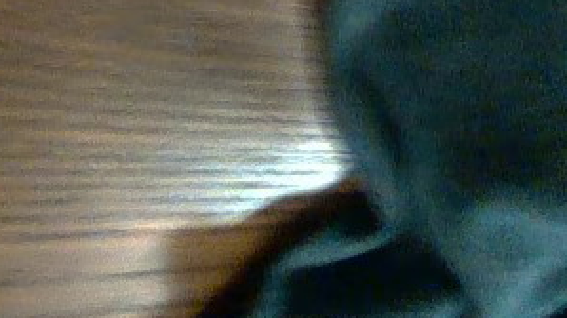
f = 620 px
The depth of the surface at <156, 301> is 10.7 cm.
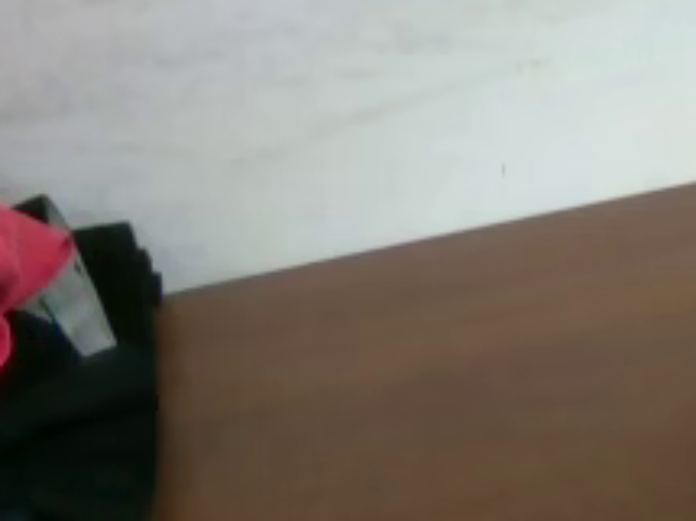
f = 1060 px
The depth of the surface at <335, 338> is 54.8 cm.
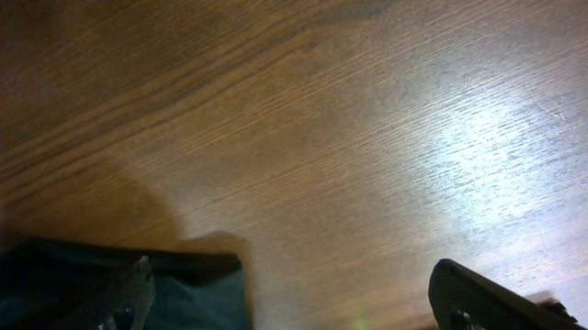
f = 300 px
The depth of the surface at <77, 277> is 27.1 cm.
